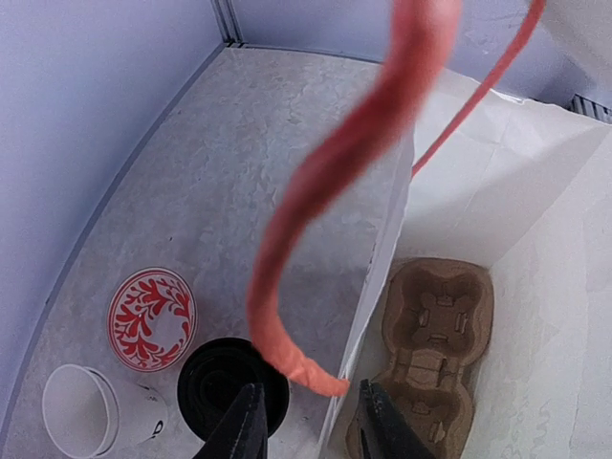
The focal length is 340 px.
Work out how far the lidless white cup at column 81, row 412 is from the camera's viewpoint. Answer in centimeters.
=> 23 cm
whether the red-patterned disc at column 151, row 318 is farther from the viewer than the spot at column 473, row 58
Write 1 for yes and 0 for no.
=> 0
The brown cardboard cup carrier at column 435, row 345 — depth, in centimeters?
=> 31 cm
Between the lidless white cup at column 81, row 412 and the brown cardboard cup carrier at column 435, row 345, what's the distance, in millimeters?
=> 343 mm
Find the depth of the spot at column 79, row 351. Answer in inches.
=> 15 in
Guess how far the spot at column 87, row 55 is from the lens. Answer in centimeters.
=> 38 cm
